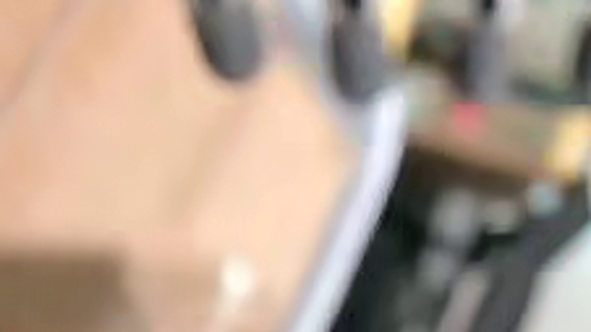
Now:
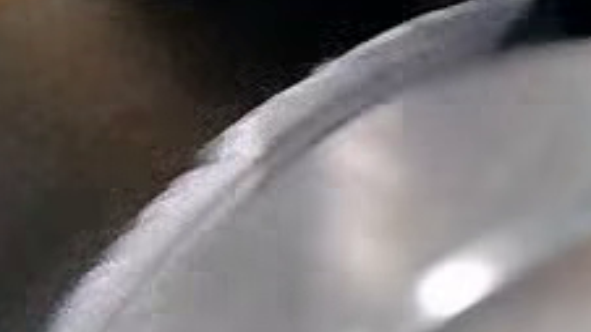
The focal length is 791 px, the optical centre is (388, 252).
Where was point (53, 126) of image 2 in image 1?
moved
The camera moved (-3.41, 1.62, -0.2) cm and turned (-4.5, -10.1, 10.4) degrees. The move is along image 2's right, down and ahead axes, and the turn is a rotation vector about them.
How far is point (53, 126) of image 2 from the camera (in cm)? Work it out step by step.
Match in image 1: it moved, so can't triangulate
Estimated depth ≈ 7.5 cm
